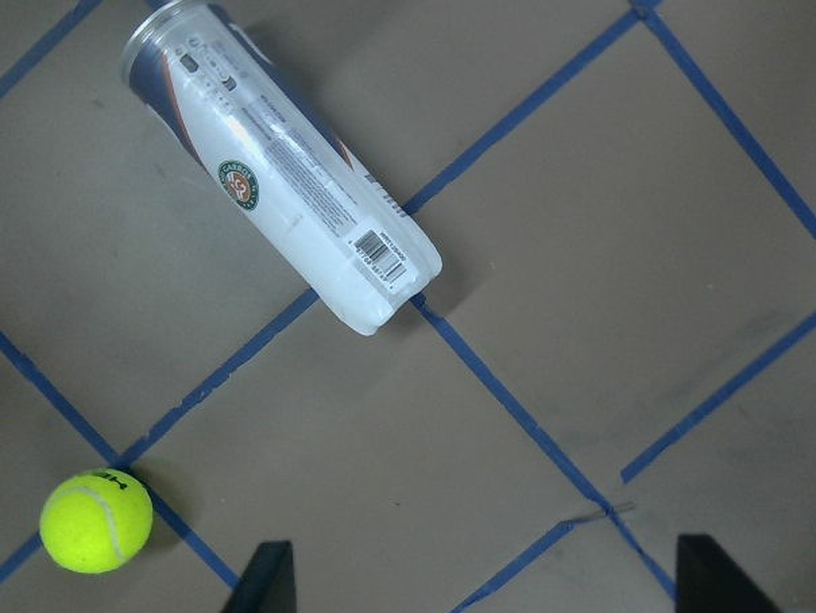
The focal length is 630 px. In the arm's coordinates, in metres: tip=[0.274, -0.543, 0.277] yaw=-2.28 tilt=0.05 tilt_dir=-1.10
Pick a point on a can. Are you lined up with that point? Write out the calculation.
Can: at (279, 162)
Going straight down, the gripper lands at: (447, 385)
Offset right in the picture ≈ -0.093 m
Offset up in the picture ≈ 0.140 m
Picture right, in the arm's axes = (cos(yaw), sin(yaw)) = (cos(-2.28), sin(-2.28)) = (-0.651, -0.759)
Picture up, in the arm's axes = (-sin(yaw), cos(yaw)) = (0.759, -0.651)
Move = offset right × picture right + offset up × picture up = -0.093 × (-0.651, -0.759) + 0.140 × (0.759, -0.651) = (0.167, -0.021) m
Target = tip + move = (0.274, -0.543) + (0.167, -0.021) = (0.441, -0.564) m
Distance to move = √(0.167² + (-0.021)²) = 0.168 m
Lined up (within 0.02 m)? 0.168 ≥ 0.02, so no
